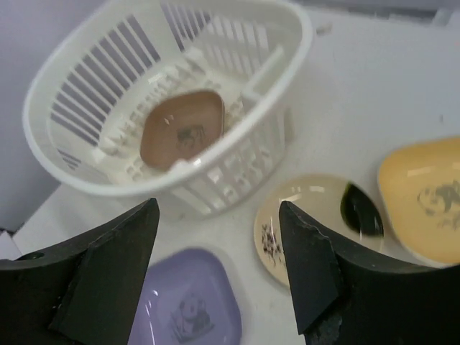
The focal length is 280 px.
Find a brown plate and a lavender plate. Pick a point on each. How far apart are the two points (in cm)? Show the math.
Brown plate: pixel (185, 123), depth ≈ 48.6 cm
Lavender plate: pixel (187, 305), depth ≈ 36.0 cm
Gap across the image ≈ 25.8 cm
Depth gap = 48.6 - 36.0 = 12.6 cm
Total distance = √(gap across the image² + depth gap²) = √(25.8² + 12.6²) = 28.7 cm
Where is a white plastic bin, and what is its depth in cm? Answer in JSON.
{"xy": [142, 52], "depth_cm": 55.0}
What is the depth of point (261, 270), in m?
0.353
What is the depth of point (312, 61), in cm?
49.1
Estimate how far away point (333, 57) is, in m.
0.481
